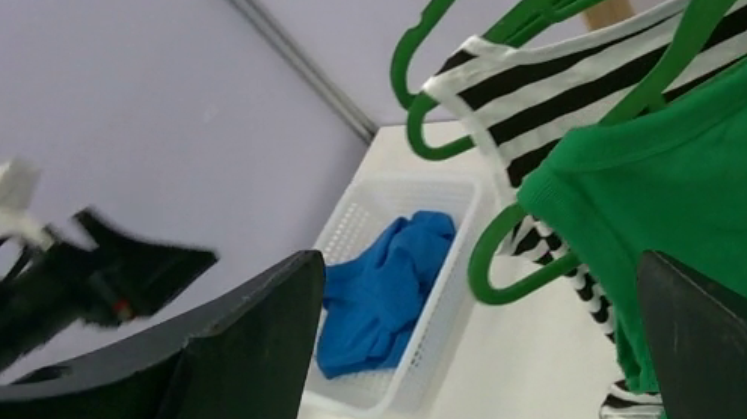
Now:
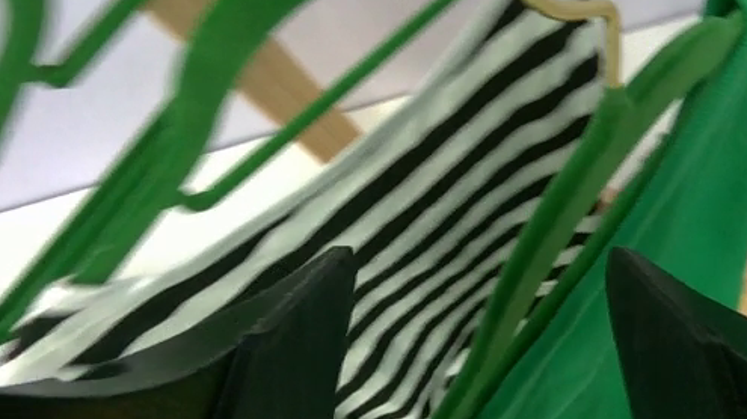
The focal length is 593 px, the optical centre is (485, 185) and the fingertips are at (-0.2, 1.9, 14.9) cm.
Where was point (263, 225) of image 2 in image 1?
[581, 48]
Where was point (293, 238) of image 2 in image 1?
[595, 71]
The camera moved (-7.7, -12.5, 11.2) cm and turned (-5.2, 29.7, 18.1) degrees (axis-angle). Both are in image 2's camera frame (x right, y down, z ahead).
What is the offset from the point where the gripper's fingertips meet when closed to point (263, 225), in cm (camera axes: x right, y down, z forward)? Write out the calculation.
In image 1: (581, 48)
Lens distortion: small
Without the rotation = (581, 48) rotated by (5.2, -29.7, -18.1) degrees = (203, 4)
Disparity in y = 4 - 225 = -221 px
Pixels from centre = 4 - 185 = -181 px
Depth = (focal length · move down - pixels from centre · move ahead) / disparity = (593 · (-12.5) - (-181) · 11.2) / (-221) = (-7412.5 - (-2027.2)) / (-221) = -5385.3 / (-221) = 24.4 cm
Right of the camera = (x - centre x) · depth / focal length = (263 - 485) · 24.4 / 593 = -9.1 cm
Down from the camera = (y - centre y) · depth / focal length = (225 - 185) · 24.4 / 593 = 1.6 cm
From the fingertips = (right, down, depth) - fingertips = (-9.1, 1.6, 24.4) - (-0.2, 1.9, 14.9) = (-8.9, -0.3, 9.5) cm
Would the fingertips close on that exact spot? no
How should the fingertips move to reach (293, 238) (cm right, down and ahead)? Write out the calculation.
In image 1: (595, 71)
Lens distortion: small
Without the rotation = (595, 71) rotated by (5.2, -29.7, -18.1) degrees = (227, 26)
Disparity in y = 26 - 238 = -212 px
Pixels from centre = 26 - 185 = -159 px
Depth = (focal length · move down - pixels from centre · move ahead) / disparity = (593 · (-12.5) - (-159) · 11.2) / (-212) = (-7412.5 - (-1780.8)) / (-212) = -5631.7 / (-212) = 26.6 cm
Right of the camera = (x - centre x) · depth / focal length = (293 - 485) · 26.6 / 593 = -8.6 cm
Down from the camera = (y - centre y) · depth / focal length = (238 - 185) · 26.6 / 593 = 2.4 cm
From the fingertips = (right, down, depth) - fingertips = (-8.6, 2.4, 26.6) - (-0.2, 1.9, 14.9) = (-8.4, 0.5, 11.7) cm
Would the fingertips close on that exact spot? no
